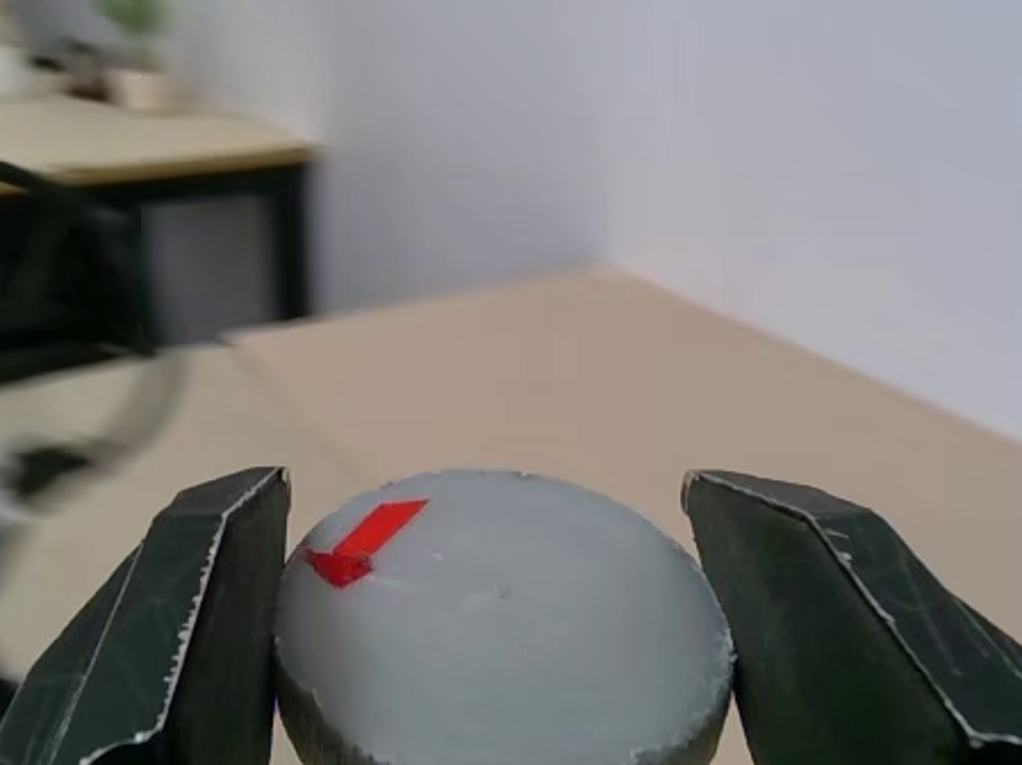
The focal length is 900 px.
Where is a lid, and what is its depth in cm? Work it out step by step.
Location: (501, 654)
Endpoints: (277, 657), (732, 677)
Size in pixels = √((732 - 277)² + (677 - 657)²) = 455 px
True size ≈ 4.3 cm
Distance = focal length × true size / size in pixels = 900 × 4.3 / 455 = 8.5 cm
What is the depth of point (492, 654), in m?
0.09
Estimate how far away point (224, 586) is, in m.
0.07
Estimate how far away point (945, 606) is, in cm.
6.7
